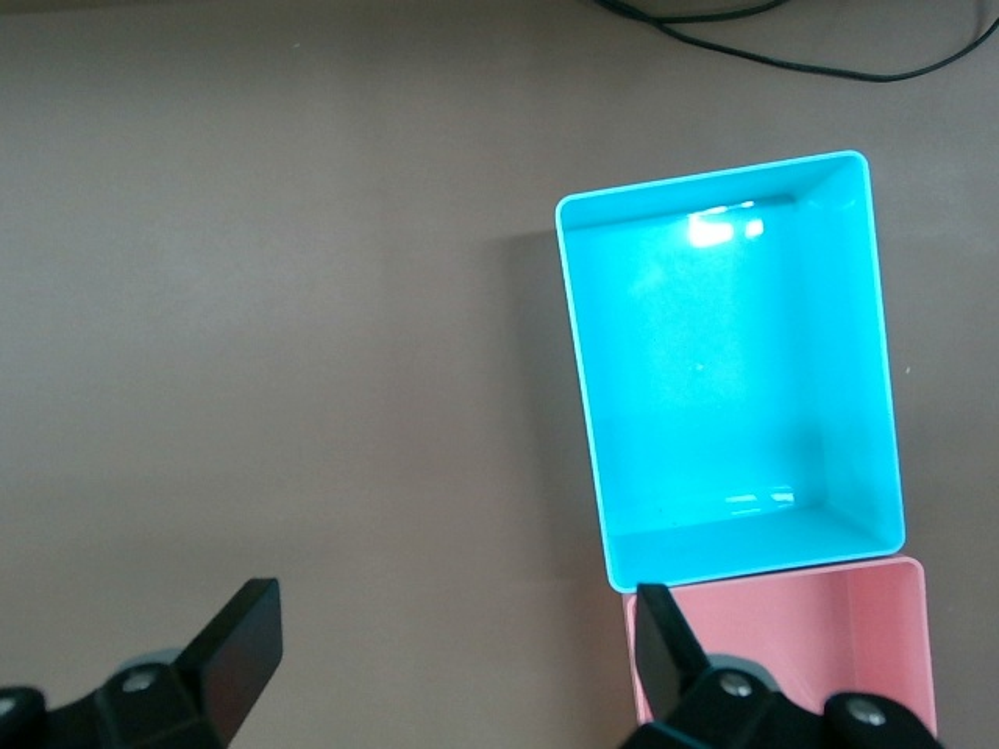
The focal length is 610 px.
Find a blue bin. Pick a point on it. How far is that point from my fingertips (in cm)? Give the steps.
Where the fingertips would meet: at (463, 596), depth ~ 16.4 cm
Blue bin: at (723, 289), depth ~ 56.2 cm
Ahead = object depth - fingertip depth = 56.2 - 16.4 = 39.8 cm
Right of the fingertips ~ 21.6 cm
Down from the fingertips ~ -14.1 cm
Straight-line distance = sqrt(ahead**2 + right**2 + down**2) = sqrt(39.8**2 + 21.6**2 + (-14.1)**2) = 47.4 cm
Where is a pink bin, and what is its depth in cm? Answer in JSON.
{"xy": [840, 628], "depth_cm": 57.8}
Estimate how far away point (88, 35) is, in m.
0.56
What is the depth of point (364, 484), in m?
0.58
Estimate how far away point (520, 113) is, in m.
0.55
